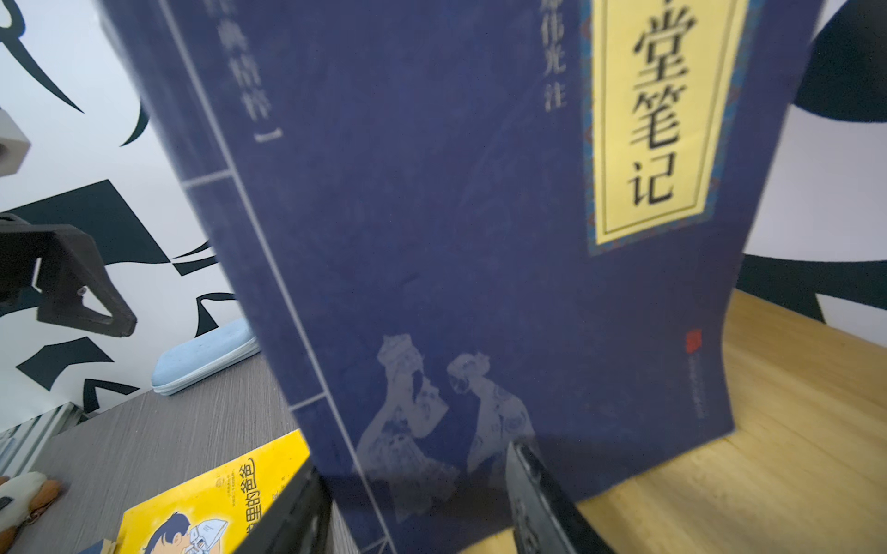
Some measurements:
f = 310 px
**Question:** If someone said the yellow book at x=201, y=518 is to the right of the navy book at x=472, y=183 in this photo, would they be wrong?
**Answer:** yes

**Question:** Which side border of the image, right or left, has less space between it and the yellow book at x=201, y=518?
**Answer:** left

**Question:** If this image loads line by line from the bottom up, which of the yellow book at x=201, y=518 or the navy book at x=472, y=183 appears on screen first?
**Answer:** the yellow book

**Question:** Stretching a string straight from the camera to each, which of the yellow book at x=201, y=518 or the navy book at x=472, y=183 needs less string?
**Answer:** the navy book

